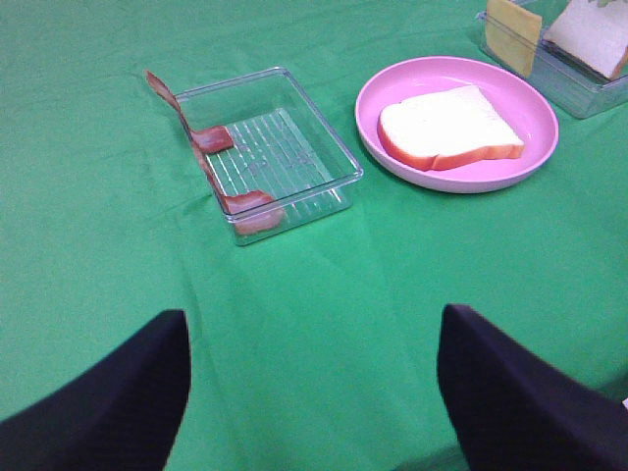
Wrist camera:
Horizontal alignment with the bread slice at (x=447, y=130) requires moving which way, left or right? right
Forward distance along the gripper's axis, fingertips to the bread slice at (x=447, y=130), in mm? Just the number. 402
